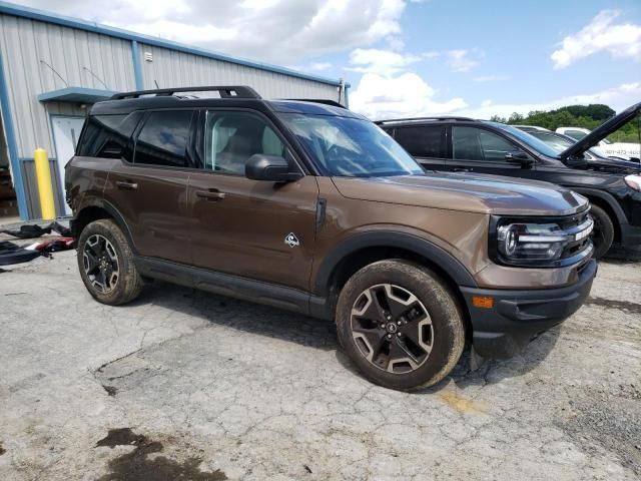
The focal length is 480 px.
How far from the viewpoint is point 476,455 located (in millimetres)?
2389

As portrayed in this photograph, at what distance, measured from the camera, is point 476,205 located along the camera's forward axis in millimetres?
2668

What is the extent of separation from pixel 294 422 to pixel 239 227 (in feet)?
4.69

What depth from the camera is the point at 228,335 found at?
3.90m

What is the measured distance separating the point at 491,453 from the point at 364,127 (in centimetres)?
262

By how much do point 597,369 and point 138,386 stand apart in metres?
3.06

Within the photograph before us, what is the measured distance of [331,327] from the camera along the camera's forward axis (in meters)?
4.09

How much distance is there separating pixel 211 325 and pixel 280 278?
3.65 feet

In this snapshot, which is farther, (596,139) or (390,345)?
(596,139)

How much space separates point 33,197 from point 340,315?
1003 cm

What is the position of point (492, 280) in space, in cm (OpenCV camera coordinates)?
(93, 21, 261)

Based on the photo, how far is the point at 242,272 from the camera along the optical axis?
354cm

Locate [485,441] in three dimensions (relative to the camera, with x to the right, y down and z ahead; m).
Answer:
(0.86, 1.04, 2.50)

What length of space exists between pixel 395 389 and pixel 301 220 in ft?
4.00

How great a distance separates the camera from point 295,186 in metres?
3.24

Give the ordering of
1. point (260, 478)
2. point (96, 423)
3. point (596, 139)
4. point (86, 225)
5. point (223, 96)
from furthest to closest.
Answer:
point (596, 139)
point (86, 225)
point (223, 96)
point (96, 423)
point (260, 478)

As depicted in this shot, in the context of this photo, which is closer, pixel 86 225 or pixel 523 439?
pixel 523 439

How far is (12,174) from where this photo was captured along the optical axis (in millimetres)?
10438

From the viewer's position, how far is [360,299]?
3.02m

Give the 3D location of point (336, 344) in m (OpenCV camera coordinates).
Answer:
(0.12, 0.80, 3.73)

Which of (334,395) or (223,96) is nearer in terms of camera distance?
(334,395)

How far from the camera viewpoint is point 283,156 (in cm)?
337

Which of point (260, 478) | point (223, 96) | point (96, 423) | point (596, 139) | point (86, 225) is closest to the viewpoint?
point (260, 478)
